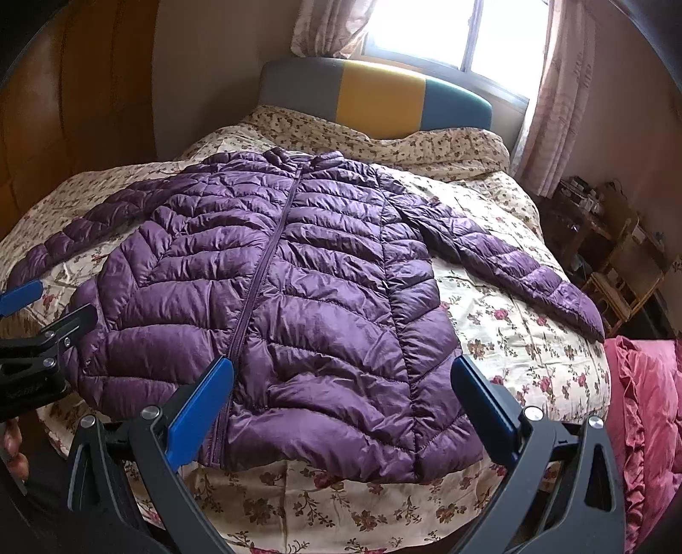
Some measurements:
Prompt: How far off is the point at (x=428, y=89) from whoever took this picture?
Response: 91.3 cm from the camera.

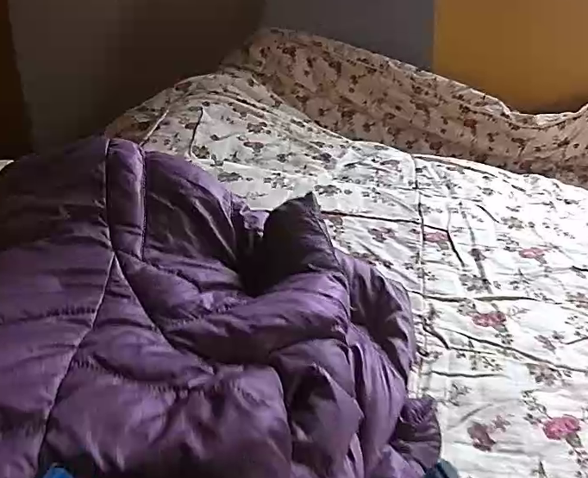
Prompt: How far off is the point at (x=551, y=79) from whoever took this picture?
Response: 100.4 cm from the camera.

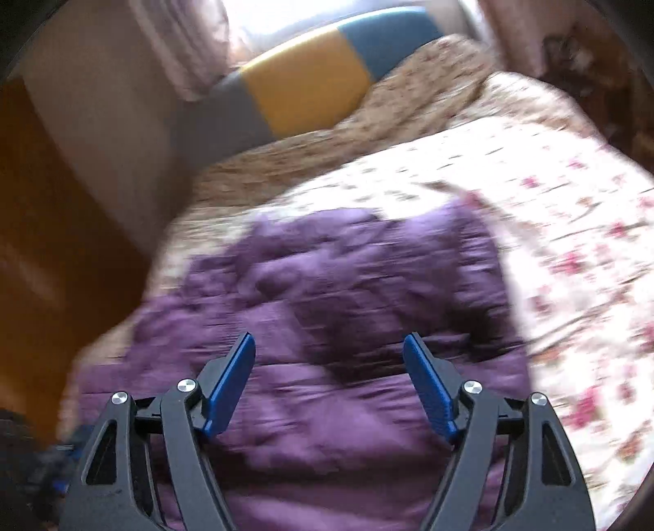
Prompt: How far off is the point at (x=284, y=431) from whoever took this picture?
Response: 13.9 cm from the camera.

